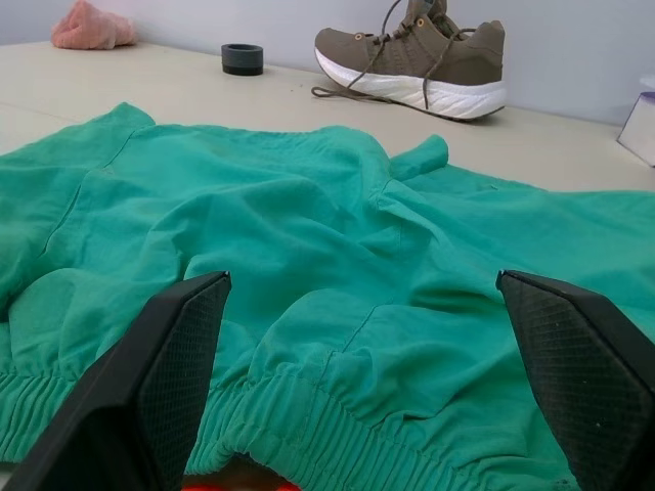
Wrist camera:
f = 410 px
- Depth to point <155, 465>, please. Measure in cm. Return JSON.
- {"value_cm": 6.2}
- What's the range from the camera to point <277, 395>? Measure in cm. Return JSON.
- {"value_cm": 12.4}
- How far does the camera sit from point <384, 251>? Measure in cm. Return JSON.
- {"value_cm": 21.6}
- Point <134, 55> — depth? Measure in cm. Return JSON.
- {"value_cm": 63.9}
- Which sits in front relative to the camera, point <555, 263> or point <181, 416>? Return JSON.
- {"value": "point <181, 416>"}
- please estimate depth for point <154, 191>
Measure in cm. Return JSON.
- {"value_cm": 25.9}
